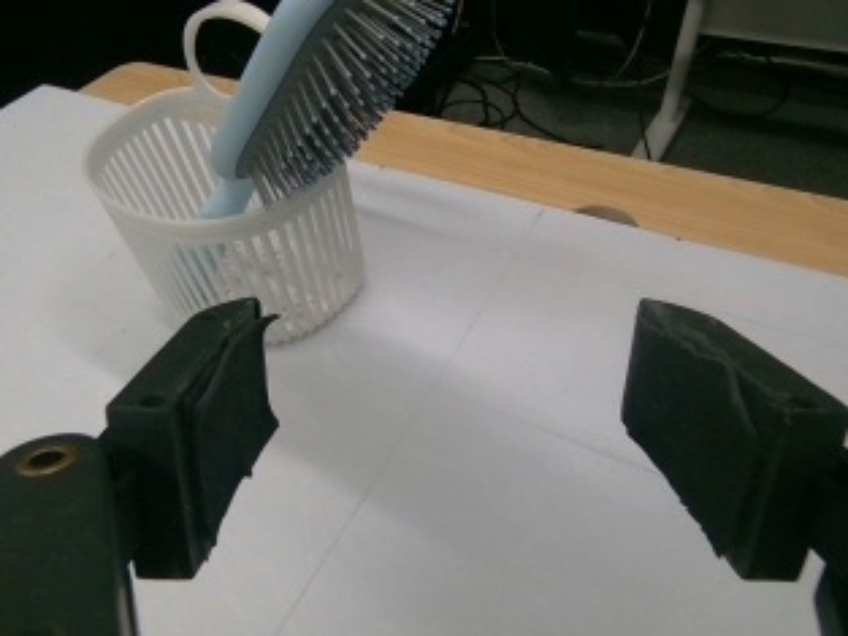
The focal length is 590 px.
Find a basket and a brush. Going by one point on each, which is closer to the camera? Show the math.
Basket: at (274, 253), depth: about 26.5 cm
Brush: at (342, 50), depth: about 19.5 cm
Comparison: 19.5 < 26.5
Closer to the camera: brush
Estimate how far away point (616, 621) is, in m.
0.212
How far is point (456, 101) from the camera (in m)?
1.785
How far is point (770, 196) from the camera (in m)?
0.380
